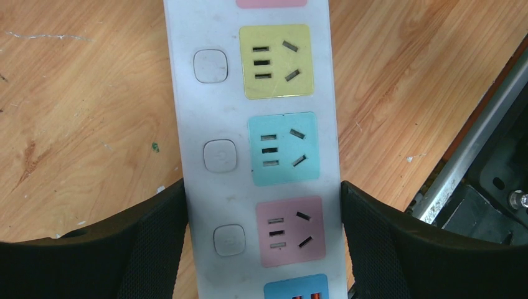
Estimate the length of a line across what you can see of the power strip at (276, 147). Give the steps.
Actual span ≈ 7.5 cm
Opposite edges: (181, 154), (337, 143)
Span in the image = √((337 − 181)² + (154 − 143)²) = 156 px
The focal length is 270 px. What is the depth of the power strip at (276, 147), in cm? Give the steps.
Distance = focal length × actual span / span in the image = 270 × 7.5 / 156 = 13.0 cm
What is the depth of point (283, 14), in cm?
12.5
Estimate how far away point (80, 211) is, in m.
0.151
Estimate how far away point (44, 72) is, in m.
0.148
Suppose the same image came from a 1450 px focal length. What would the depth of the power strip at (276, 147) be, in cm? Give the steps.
Distance = focal length × actual span / span in the image = 1450 × 7.5 / 156 = 69.7 cm
